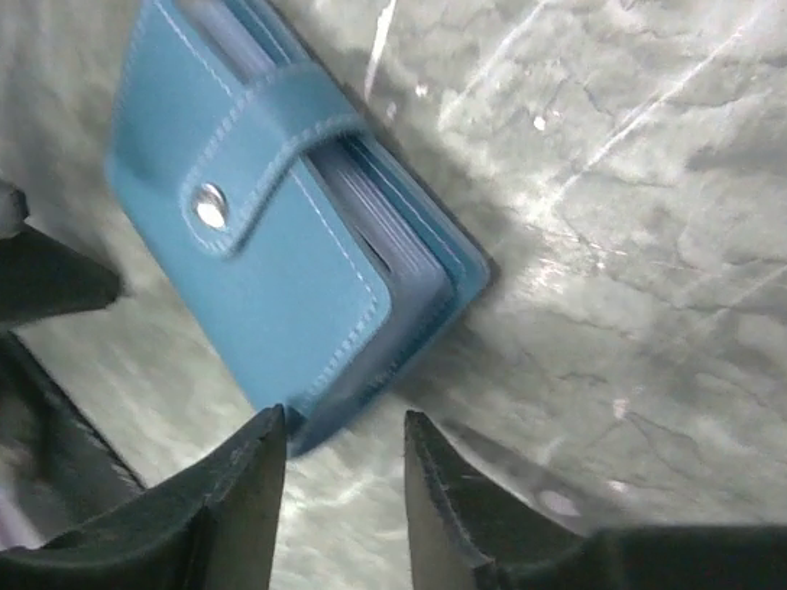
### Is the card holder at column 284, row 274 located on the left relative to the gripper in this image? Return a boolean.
True

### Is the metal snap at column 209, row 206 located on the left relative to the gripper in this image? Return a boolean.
True

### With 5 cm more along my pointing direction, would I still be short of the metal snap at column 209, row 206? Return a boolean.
False

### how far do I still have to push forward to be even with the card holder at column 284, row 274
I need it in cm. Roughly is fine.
2 cm

